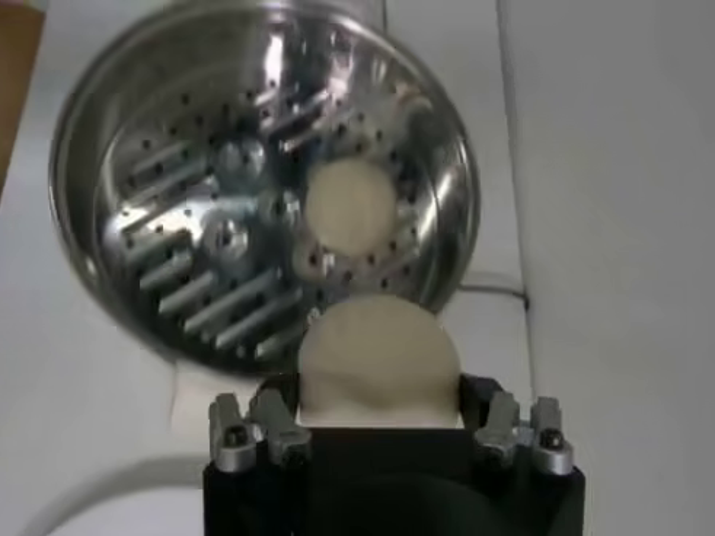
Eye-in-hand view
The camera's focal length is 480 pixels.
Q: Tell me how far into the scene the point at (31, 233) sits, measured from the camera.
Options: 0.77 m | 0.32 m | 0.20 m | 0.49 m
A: 0.49 m
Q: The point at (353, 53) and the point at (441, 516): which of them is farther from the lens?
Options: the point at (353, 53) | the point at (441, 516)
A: the point at (353, 53)
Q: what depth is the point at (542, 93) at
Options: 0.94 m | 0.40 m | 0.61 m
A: 0.61 m
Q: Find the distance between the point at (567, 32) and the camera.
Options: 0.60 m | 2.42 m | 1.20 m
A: 0.60 m
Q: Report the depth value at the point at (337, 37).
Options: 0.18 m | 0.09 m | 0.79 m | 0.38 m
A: 0.38 m
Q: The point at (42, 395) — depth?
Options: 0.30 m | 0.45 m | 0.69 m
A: 0.45 m
